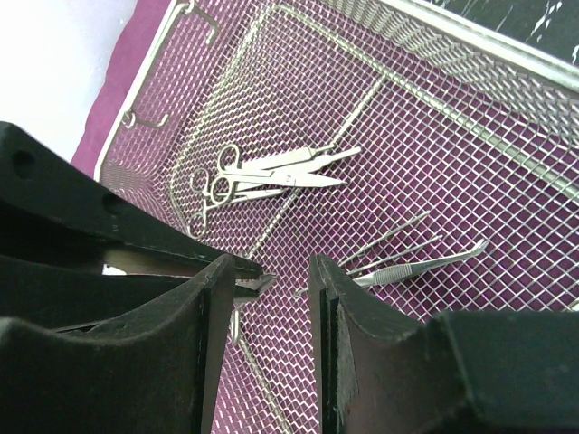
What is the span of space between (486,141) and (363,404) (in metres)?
0.153

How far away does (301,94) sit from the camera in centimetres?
26.0

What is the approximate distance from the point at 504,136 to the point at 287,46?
181 millimetres

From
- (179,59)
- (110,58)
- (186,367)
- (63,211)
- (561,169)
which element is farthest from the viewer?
(110,58)

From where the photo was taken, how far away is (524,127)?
6.36 inches

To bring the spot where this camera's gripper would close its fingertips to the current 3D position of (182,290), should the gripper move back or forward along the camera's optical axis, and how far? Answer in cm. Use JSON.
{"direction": "back", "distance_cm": 5.0}

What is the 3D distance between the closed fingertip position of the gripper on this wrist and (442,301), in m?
0.091

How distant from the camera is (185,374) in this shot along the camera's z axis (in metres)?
0.079

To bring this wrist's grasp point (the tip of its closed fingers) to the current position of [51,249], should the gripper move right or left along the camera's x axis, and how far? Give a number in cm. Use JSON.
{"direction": "left", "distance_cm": 7.5}

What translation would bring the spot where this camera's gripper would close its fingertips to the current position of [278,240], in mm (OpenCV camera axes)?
(-1, -2, 110)

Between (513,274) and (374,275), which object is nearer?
(513,274)

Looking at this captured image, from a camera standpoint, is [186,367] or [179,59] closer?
[186,367]

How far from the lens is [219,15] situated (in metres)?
0.310

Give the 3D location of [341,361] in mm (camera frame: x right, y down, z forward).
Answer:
(12, 33, 82)

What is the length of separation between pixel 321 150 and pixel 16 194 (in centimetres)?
17.1

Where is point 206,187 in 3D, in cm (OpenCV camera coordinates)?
(-7.5, -2.9, 31.9)

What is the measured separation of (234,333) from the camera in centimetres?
27.4

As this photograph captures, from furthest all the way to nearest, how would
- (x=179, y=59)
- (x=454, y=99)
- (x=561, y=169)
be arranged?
(x=179, y=59) → (x=454, y=99) → (x=561, y=169)

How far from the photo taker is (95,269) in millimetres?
140

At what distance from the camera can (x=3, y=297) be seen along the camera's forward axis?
91mm

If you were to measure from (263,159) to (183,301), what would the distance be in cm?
19.7

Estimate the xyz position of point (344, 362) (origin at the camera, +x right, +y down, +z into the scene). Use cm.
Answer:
(1.2, 3.2, 8.0)

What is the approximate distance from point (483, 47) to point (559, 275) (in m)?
0.098

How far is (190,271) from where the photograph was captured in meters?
0.154

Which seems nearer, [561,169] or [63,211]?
[63,211]

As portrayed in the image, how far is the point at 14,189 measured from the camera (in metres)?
0.097

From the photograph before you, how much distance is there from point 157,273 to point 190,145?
0.744ft
